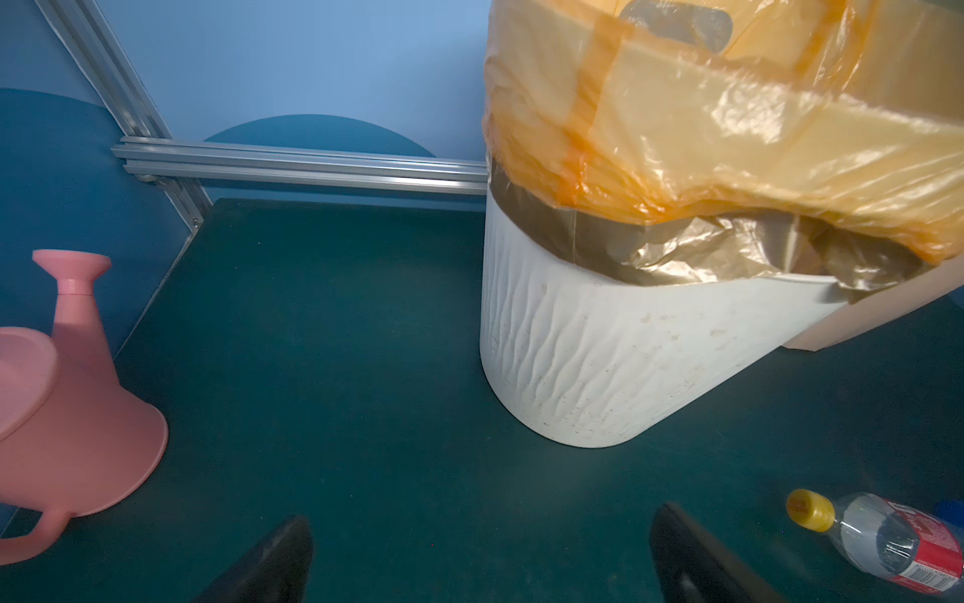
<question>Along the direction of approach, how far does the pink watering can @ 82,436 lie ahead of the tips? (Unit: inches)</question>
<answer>5 in</answer>
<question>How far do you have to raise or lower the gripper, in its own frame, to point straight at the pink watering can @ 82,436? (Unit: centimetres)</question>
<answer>down 8 cm</answer>
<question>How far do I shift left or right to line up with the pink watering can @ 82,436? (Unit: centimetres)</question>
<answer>left 27 cm</answer>
